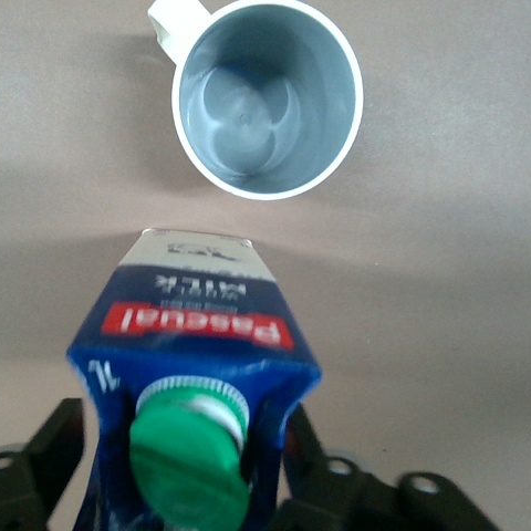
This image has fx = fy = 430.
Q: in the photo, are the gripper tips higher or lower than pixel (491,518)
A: Higher
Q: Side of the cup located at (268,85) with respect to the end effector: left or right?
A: right
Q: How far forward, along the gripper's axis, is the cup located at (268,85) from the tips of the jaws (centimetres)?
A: 12.0
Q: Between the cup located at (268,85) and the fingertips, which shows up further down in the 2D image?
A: The fingertips
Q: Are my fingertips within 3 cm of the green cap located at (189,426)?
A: Nope
